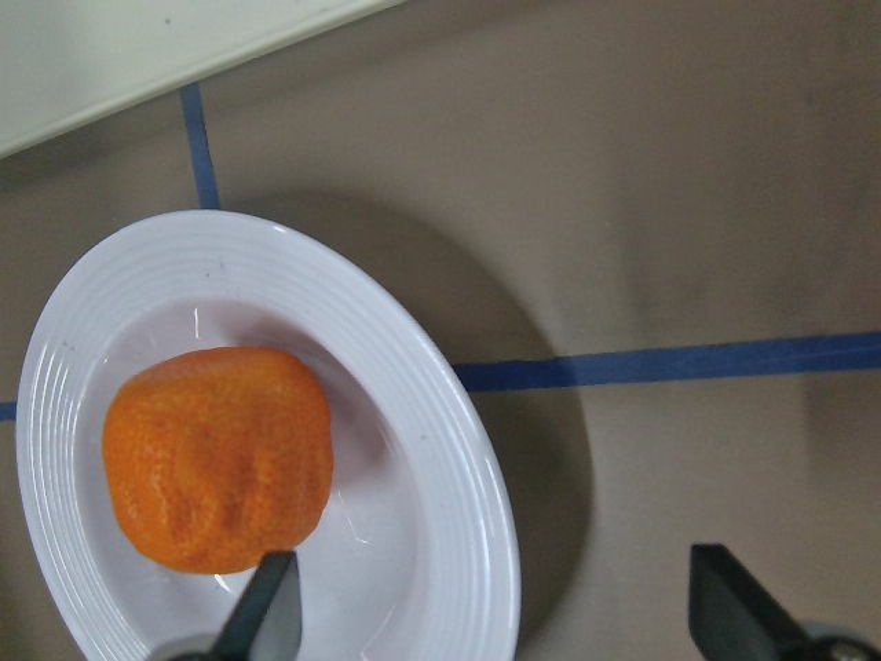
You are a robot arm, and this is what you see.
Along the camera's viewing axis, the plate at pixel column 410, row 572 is 22 cm out.
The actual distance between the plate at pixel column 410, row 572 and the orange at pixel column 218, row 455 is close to 8 cm.
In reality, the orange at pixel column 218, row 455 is 7 cm wide.
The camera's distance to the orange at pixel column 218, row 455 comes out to 19 cm.
